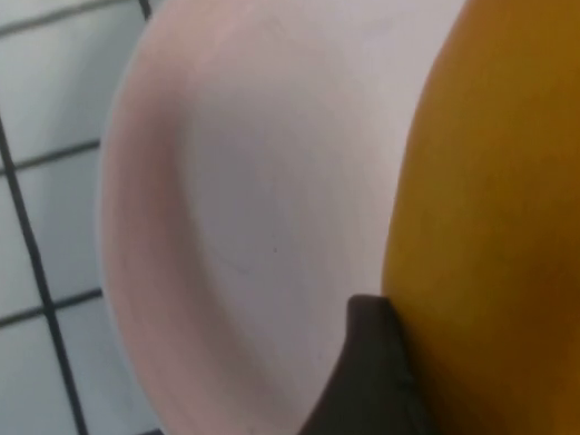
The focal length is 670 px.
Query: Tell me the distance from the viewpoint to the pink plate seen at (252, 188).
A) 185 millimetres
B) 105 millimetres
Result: A)
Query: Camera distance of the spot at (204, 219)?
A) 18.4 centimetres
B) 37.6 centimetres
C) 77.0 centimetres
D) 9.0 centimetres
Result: A)
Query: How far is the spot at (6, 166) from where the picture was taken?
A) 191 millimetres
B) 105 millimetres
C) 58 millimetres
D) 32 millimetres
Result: A)
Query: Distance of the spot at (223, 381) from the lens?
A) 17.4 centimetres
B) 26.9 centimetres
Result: A)
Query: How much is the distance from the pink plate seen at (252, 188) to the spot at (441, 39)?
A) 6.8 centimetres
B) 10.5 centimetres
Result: A)
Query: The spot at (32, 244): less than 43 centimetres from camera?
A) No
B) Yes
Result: B)
